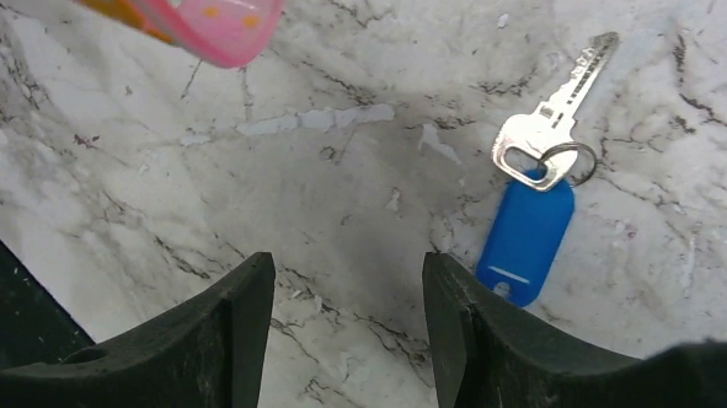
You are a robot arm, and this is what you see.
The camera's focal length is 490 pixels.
Say right or left: where are the gripper jaws relative to the key in the photo? Return JSON.
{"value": "left"}
For the blue plastic tag to reach the key, which vertical direction in the image does it need to move? Return JSON.
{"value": "up"}
Name the horizontal side of the gripper, as seen in the picture, where the blue plastic tag is. Return JSON.
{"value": "right"}
